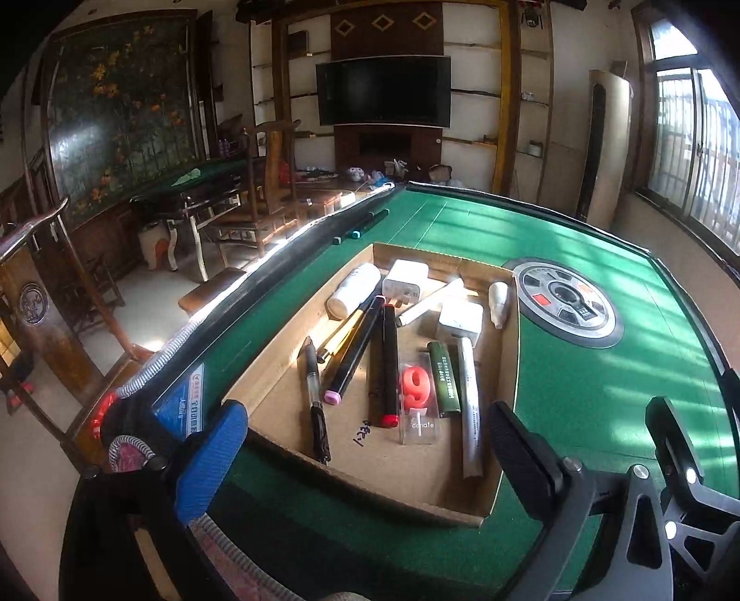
**Question:** camera to the spot at pixel 337,170 distance pls
**Answer:** 2.68 metres

**Question:** How far is the spot at pixel 395,429 from me, looking through this camera?
**Answer:** 0.22 metres

**Question:** Estimate how far the spot at pixel 337,170 lies from the spot at pixel 439,153 in the physical scene.
**Answer:** 1.08 metres

**Question:** At what distance from the camera does the spot at pixel 444,358 appear?
**Answer:** 0.26 metres

